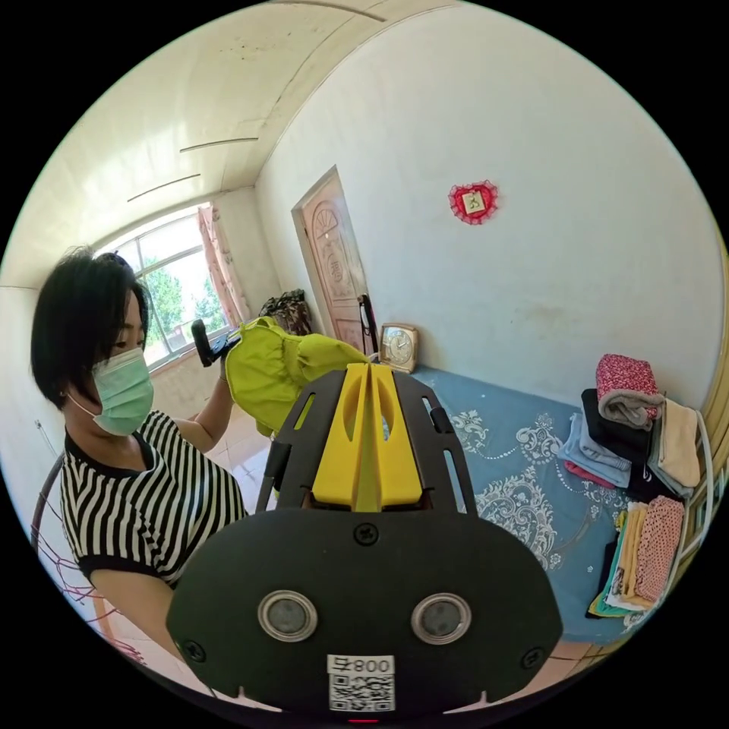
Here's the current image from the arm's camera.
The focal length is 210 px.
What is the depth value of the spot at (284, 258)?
~2582 mm
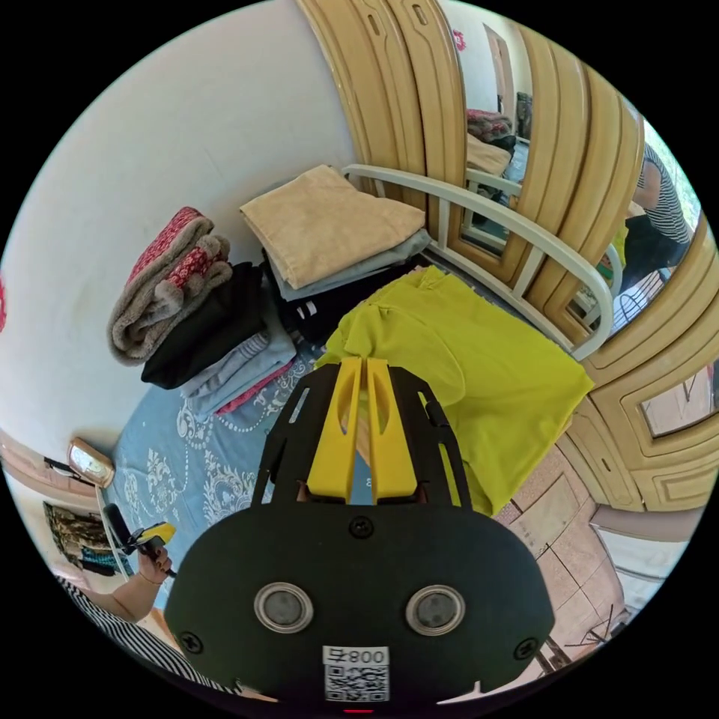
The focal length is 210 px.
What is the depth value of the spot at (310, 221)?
~419 mm
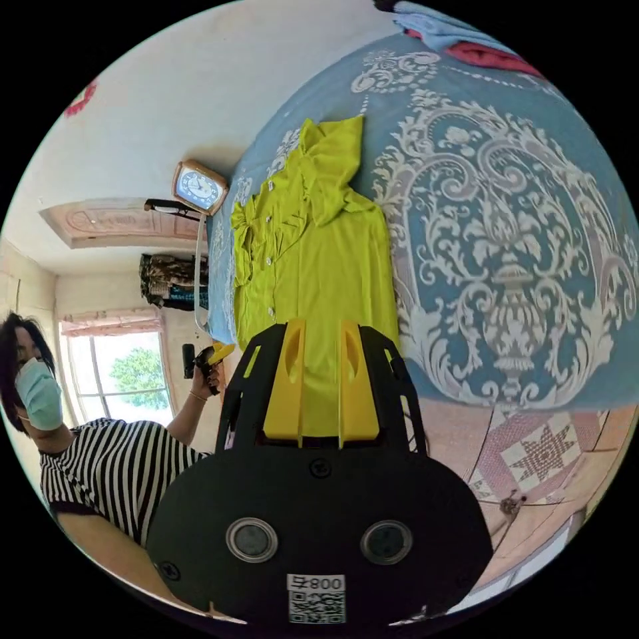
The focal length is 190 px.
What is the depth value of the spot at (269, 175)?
~471 mm
